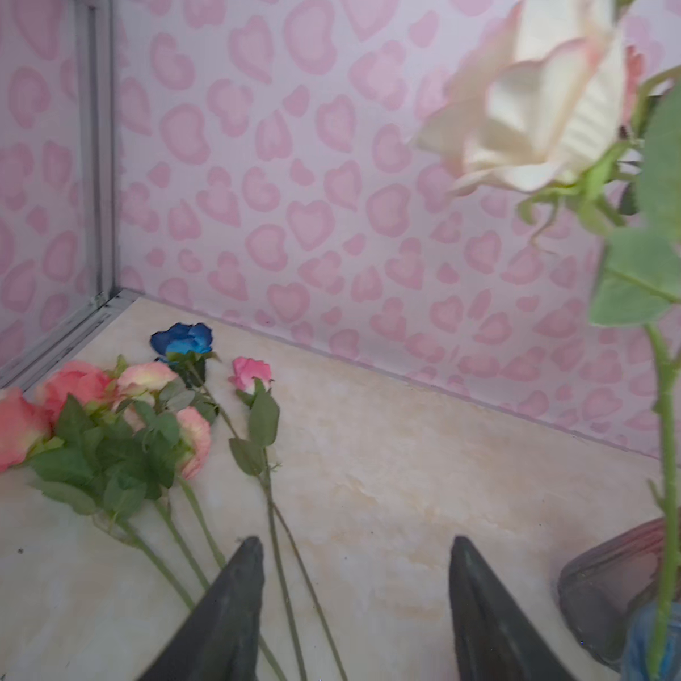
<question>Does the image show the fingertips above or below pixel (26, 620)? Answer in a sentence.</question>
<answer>The fingertips appear above pixel (26, 620) in the image.</answer>
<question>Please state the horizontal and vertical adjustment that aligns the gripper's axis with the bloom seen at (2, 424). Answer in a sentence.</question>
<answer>In the gripper's own frame, pointing the fingers straight at the bloom seen at (2, 424) calls for a shift of 31.4 centimetres left and 12.8 centimetres down.</answer>
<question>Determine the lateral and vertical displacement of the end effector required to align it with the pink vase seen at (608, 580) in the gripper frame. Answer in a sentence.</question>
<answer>I'd say 25.6 centimetres right and 28.9 centimetres down.</answer>
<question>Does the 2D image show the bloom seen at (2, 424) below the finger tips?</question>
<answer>No.</answer>
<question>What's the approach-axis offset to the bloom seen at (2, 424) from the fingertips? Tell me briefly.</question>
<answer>Approximately 20.8 centimetres.</answer>
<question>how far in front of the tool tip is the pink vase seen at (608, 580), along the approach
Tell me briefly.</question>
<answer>17.7 centimetres along the approach axis.</answer>
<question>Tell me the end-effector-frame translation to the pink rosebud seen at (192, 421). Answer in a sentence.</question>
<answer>Measured from the fingertips in the end effector's frame, the pink rosebud seen at (192, 421) lies 17.1 centimetres left, 16.5 centimetres down and 25.8 centimetres forward.</answer>
